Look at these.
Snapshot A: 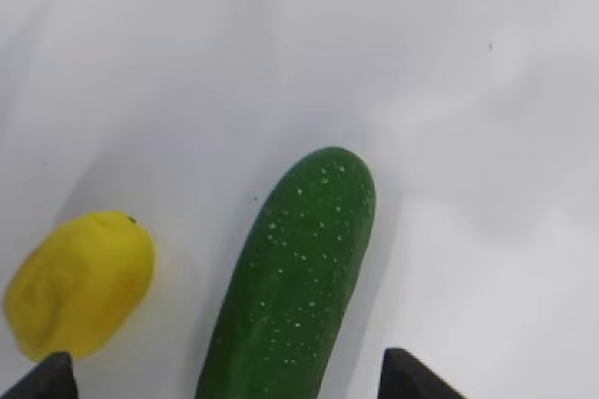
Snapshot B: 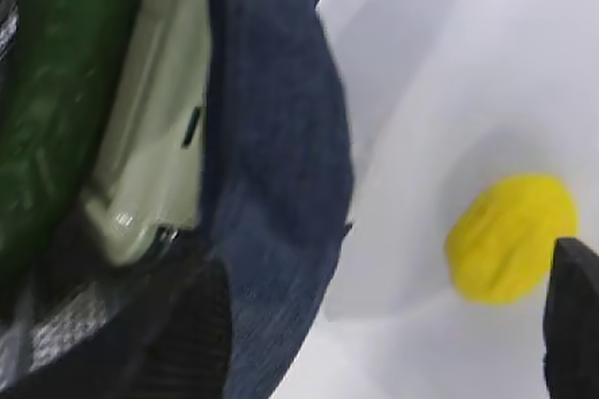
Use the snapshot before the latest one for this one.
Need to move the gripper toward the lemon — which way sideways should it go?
left
